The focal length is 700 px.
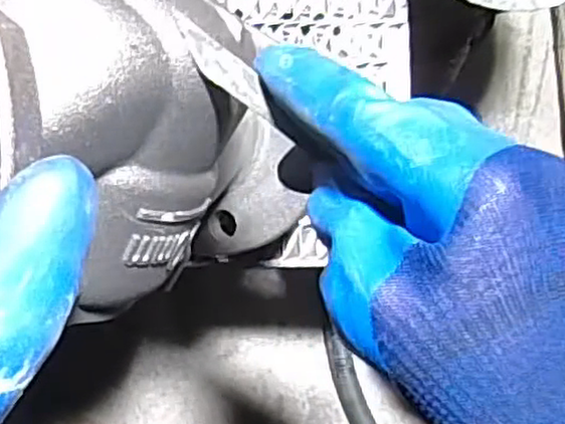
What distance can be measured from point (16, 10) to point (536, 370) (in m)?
0.194

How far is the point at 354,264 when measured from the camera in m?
0.217

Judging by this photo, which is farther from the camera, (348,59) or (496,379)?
(348,59)

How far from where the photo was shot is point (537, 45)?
0.770 m

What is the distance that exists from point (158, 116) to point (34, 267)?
0.375 ft

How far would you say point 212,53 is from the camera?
0.255 m

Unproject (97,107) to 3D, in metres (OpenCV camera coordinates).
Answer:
(-0.064, -0.036, 0.233)

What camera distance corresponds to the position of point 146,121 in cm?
25.5

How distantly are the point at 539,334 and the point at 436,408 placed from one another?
34 mm

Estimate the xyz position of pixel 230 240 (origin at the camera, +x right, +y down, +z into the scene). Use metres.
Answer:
(-0.034, 0.018, 0.434)

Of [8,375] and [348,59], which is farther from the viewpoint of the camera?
[348,59]

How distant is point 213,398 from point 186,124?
0.483m

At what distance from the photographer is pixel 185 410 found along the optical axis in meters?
0.690

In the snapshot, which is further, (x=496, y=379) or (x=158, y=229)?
(x=158, y=229)

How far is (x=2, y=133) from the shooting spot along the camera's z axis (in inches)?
6.37

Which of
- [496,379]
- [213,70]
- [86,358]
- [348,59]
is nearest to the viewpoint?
[496,379]

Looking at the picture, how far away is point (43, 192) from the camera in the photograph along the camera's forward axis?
15.8 centimetres

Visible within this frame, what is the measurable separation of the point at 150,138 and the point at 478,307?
0.430ft

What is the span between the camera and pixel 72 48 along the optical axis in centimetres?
23.3

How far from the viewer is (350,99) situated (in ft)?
0.737

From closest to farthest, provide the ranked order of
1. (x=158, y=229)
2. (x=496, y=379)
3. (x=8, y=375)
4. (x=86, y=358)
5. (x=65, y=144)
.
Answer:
(x=8, y=375), (x=496, y=379), (x=65, y=144), (x=158, y=229), (x=86, y=358)

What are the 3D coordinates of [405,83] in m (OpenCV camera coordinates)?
(0.083, -0.091, 0.516)
